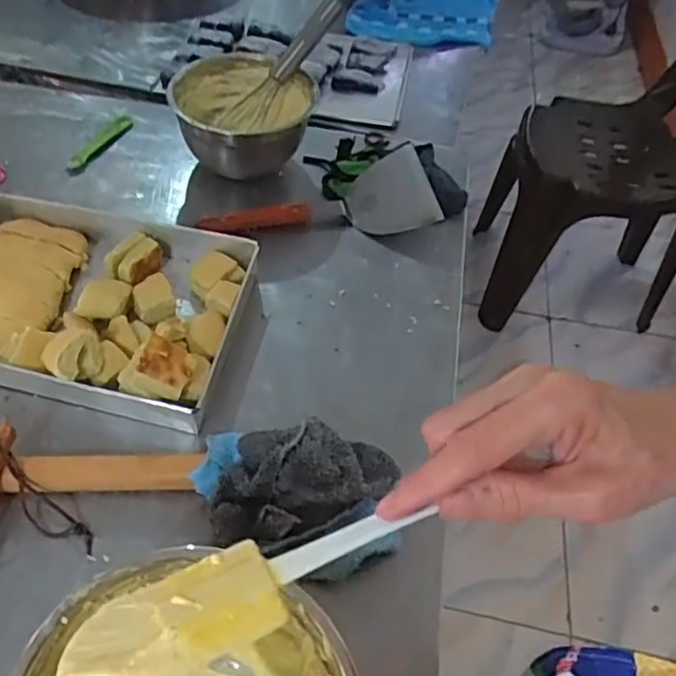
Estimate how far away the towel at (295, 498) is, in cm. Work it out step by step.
Edges: (190, 477), (399, 477)
Real size: about 16.3 cm
Size in pixels = 399 - 190 = 209 px
Focal length: about 650 px
Distance from the camera = focal length * real size / size in pixels = 650 * 16.3 / 209 = 50.7 cm
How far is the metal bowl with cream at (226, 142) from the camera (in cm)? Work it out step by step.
Edges: (167, 98), (316, 98)
Real size: about 18.1 cm
Size in pixels = 316 - 167 = 149 px
Distance from the camera = focal length * real size / size in pixels = 650 * 18.1 / 149 = 79.0 cm
